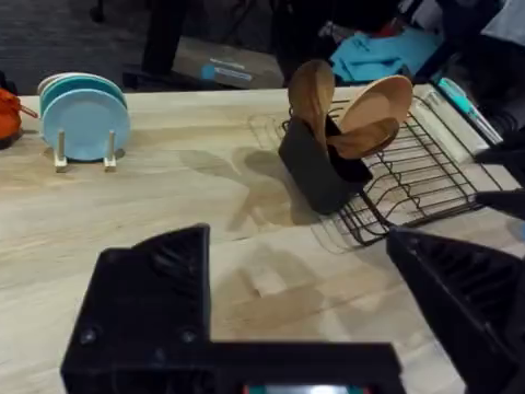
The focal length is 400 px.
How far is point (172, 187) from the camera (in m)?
0.610
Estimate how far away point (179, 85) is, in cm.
205.7
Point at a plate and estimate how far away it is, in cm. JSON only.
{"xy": [86, 113], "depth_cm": 52.4}
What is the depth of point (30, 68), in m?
1.876
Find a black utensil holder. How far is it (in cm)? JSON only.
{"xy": [329, 178], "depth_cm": 57.2}
